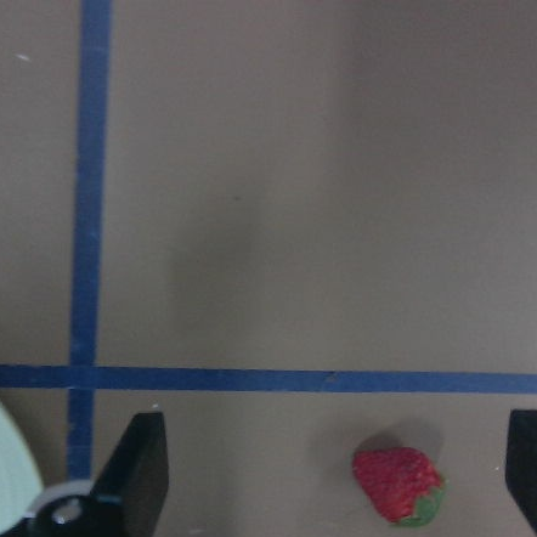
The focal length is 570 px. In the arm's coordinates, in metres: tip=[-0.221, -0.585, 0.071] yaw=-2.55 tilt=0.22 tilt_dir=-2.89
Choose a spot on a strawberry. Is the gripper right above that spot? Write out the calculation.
Strawberry: pixel (403, 486)
Where the gripper would land: (287, 335)
Error right in the image ≈ 0.043 m
Error up in the image ≈ -0.060 m
Image right, in the arm's axes = (cos(yaw), sin(yaw)) = (cos(-2.55), sin(-2.55)) = (-0.830, -0.558)
Image up, in the arm's axes = (-sin(yaw), cos(yaw)) = (0.558, -0.830)
Move = error right × image right + error up × image up = 0.043 × (-0.830, -0.558) + (-0.060) × (0.558, -0.830) = (-0.069, 0.026) m
Goal = tip + move = (-0.221, -0.585) + (-0.069, 0.026) = (-0.290, -0.559) m
Distance to move = √((-0.069)² + 0.026²) = 0.074 m
Lined up (within 0.02 m)? 0.074 ≥ 0.02, so no
